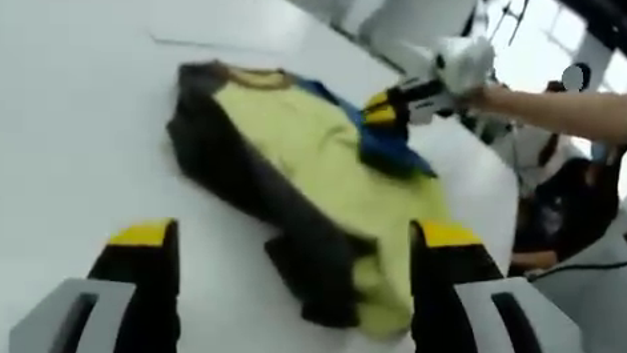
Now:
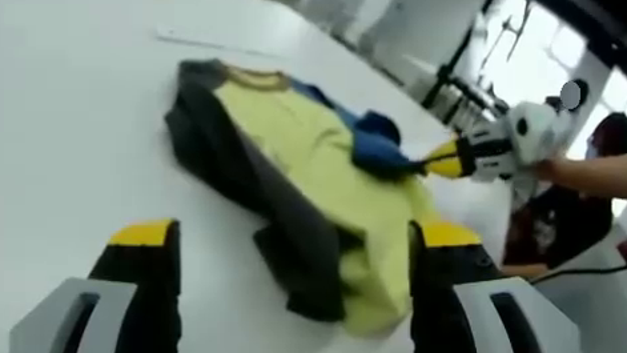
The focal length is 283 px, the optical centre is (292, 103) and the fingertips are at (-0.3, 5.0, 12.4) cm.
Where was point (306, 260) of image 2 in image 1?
[318, 268]
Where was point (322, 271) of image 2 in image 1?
[335, 278]
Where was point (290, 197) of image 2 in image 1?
[297, 202]
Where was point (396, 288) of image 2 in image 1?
[404, 291]
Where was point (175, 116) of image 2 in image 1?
[176, 124]
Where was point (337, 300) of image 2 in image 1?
[350, 307]
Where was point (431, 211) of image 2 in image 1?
[443, 208]
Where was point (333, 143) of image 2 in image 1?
[339, 140]
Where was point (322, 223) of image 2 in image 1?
[331, 228]
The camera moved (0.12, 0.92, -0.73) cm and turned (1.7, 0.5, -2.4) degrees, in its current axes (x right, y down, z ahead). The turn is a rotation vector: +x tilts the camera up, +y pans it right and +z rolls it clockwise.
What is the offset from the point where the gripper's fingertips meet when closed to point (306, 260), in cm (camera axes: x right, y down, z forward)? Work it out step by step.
In image 1: (318, 268)
Lens distortion: too large to triangulate
Depth ≈ 16.0 cm
Right of the camera ≈ 0.9 cm
Down from the camera ≈ 10.0 cm
Offset = (right, down, depth) − fingertips = (0.9, 10.0, 16.0) − (-0.3, 5.0, 12.4) = (1.2, 5.0, 3.6) cm
Would closing now pinch that exact spot? no
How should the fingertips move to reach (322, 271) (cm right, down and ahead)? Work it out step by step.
In image 1: (335, 278)
Lens distortion: too large to triangulate
Depth ≈ 15.3 cm
Right of the camera ≈ 1.9 cm
Down from the camera ≈ 10.4 cm
Offset = (right, down, depth) − fingertips = (1.9, 10.4, 15.3) − (-0.3, 5.0, 12.4) = (2.2, 5.4, 2.9) cm
Would closing now pinch that exact spot? no
